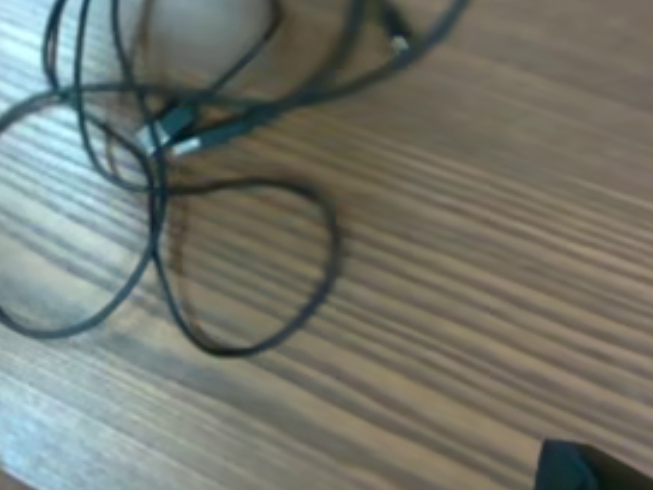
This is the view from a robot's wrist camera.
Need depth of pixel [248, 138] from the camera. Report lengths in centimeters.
36.7
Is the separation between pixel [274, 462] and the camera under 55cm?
yes
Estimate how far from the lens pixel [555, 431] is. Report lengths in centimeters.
33.6
